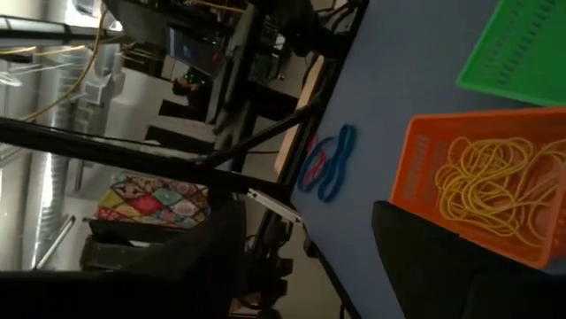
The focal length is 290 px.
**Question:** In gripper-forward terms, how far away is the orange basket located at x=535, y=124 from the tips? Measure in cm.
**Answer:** around 12 cm

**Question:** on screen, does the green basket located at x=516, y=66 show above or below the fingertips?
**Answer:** above

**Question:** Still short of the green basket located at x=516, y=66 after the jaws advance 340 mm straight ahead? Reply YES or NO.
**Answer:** NO

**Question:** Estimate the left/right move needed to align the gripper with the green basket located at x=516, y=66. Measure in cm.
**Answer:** right: 21 cm

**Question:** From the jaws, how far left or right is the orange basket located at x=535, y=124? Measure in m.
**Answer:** right: 0.18 m

